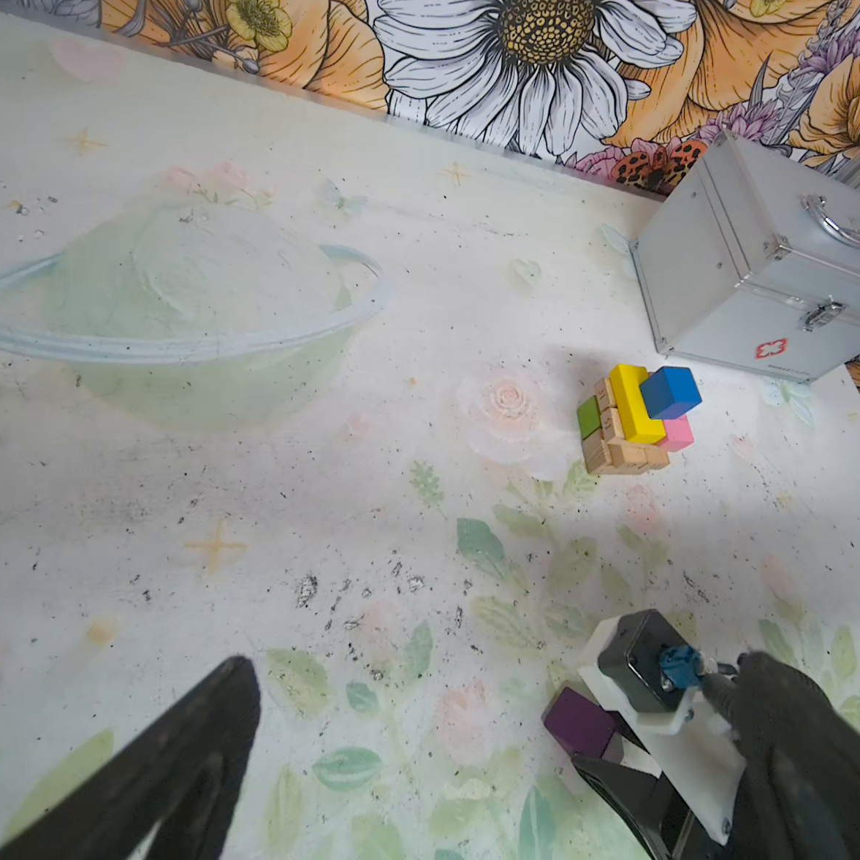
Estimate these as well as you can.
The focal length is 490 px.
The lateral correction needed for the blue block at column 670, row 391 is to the right.
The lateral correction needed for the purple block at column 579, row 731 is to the right.
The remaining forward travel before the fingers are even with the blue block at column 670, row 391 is 277 mm.
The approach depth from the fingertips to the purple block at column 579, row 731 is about 133 mm.
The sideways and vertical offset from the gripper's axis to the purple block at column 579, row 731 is 52 mm to the right and 230 mm down.
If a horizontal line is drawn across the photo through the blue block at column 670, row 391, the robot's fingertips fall below it.
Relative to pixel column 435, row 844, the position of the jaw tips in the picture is higher.
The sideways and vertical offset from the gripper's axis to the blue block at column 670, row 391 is 133 mm to the right and 72 mm down.
